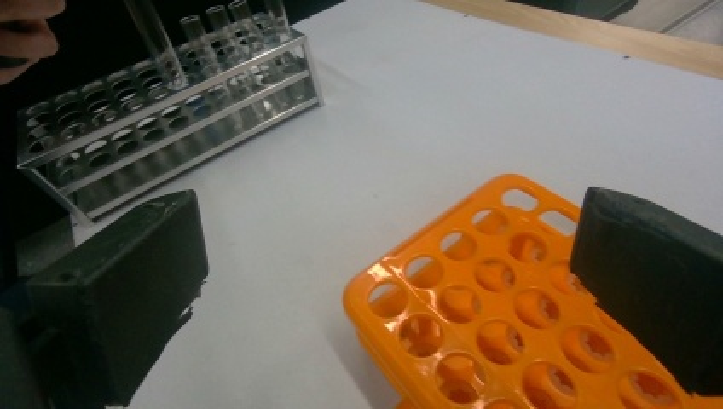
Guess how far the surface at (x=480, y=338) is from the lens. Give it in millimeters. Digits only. 152
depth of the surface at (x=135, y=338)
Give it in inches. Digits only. 2.4
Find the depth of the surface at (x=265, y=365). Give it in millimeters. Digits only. 209
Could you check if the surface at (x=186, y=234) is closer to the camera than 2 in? No
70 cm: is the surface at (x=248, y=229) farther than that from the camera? No
